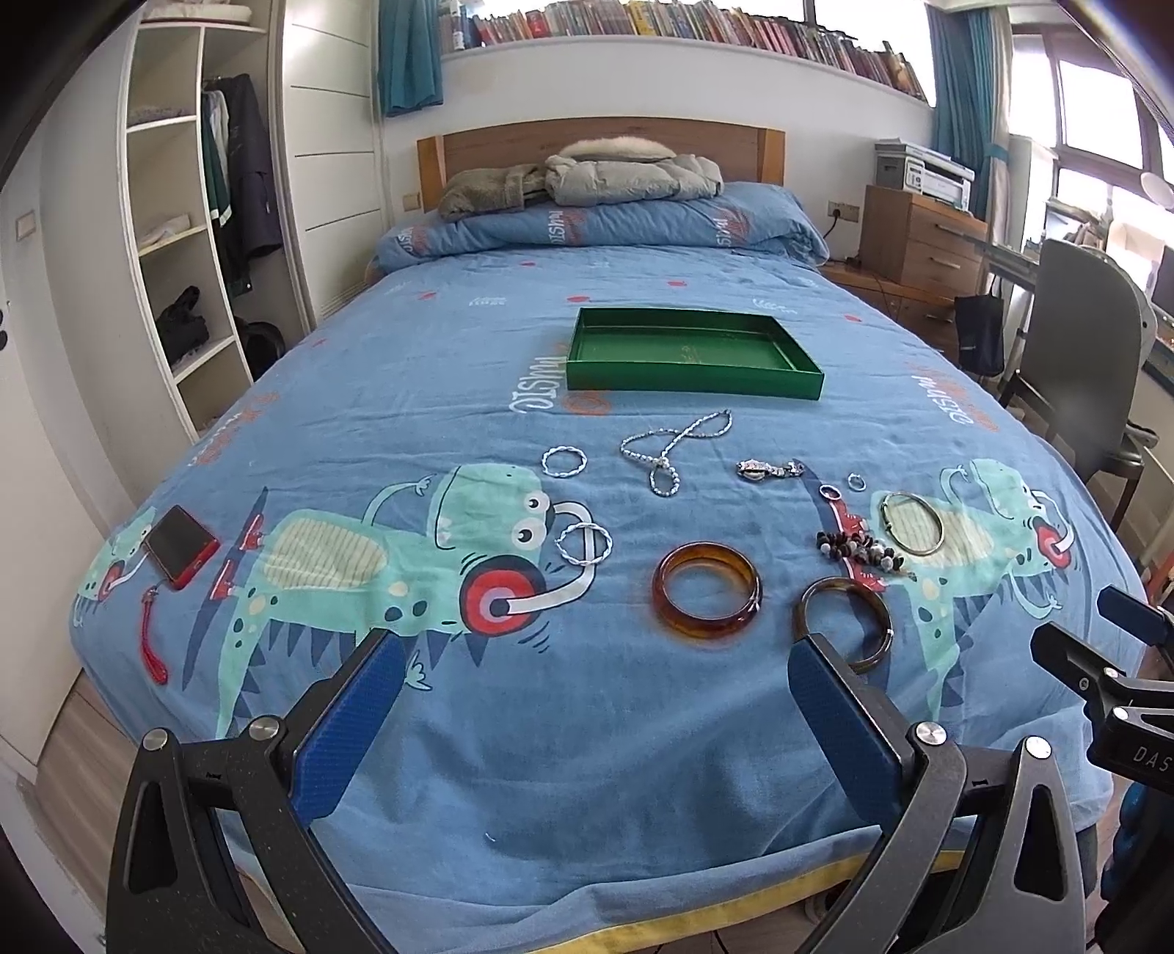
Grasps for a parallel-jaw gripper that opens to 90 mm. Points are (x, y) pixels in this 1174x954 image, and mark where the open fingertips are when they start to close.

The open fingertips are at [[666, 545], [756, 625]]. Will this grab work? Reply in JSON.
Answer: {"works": true}

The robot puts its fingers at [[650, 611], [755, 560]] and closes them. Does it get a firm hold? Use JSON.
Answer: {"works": true}

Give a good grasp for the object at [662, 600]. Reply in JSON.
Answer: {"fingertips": [[646, 605], [759, 564]]}

